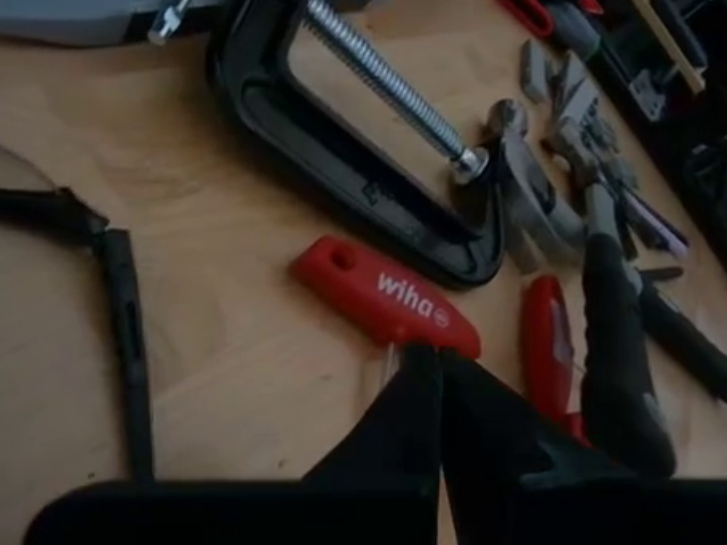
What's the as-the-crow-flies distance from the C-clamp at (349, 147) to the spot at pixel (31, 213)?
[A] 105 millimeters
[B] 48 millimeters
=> A
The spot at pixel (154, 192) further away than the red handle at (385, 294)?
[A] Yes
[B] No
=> B
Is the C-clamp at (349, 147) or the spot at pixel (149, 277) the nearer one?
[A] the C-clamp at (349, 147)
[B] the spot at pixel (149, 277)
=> B
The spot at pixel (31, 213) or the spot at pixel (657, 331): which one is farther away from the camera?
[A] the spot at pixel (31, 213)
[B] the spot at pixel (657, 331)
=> B
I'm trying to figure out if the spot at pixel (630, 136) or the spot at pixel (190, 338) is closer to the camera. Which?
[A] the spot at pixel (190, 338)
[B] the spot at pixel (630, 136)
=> A
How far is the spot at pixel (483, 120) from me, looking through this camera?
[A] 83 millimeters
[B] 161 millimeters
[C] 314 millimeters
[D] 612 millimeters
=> C
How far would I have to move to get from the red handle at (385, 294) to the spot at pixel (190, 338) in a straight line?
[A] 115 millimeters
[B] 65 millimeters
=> B
